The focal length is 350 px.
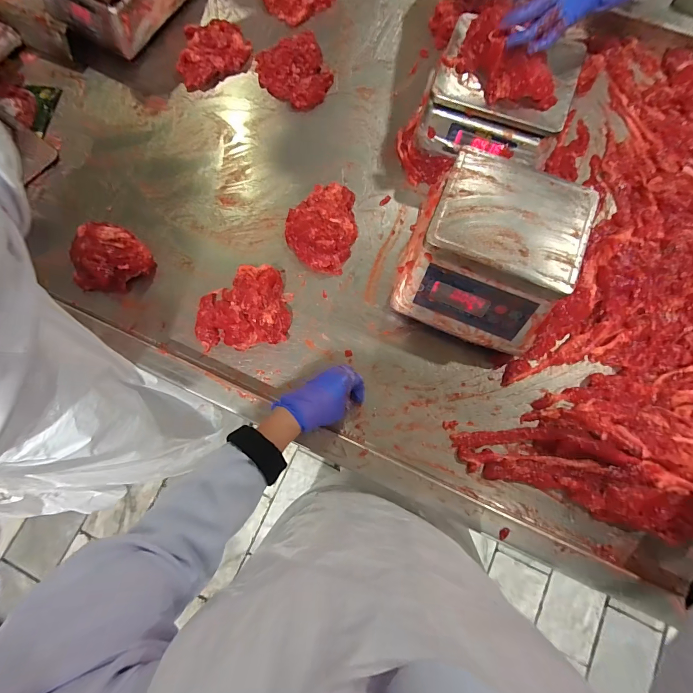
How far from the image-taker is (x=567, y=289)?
45.6cm

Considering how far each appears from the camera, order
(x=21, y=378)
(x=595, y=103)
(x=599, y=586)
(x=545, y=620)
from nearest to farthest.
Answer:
(x=21, y=378) → (x=599, y=586) → (x=595, y=103) → (x=545, y=620)

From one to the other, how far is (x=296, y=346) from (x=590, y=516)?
51.3 cm

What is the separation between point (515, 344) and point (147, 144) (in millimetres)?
771

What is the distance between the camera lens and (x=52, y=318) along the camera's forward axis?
41.4 cm

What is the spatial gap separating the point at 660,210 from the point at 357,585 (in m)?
0.776

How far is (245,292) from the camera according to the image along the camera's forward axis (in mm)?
555

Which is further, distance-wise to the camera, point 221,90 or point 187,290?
point 221,90

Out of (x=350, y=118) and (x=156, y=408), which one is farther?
(x=350, y=118)

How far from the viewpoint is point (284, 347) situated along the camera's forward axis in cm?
58.2

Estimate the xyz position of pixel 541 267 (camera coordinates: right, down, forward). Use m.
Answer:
(0.259, -0.106, 0.461)

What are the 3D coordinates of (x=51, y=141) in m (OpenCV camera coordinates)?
(-0.575, -0.399, 0.677)

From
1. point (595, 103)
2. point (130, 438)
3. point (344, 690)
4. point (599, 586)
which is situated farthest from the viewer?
point (595, 103)

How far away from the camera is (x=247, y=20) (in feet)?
2.467

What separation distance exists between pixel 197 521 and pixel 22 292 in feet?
0.979

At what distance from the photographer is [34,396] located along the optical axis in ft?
1.307

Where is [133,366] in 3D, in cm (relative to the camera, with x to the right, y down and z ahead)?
(-33.0, 3.1, 53.8)

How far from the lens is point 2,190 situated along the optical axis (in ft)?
1.146

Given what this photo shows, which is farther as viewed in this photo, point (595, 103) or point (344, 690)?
point (595, 103)

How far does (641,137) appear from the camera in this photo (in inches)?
26.14

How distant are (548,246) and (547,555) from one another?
0.421m

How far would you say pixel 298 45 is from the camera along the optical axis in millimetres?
686

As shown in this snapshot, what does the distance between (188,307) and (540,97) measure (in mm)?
667
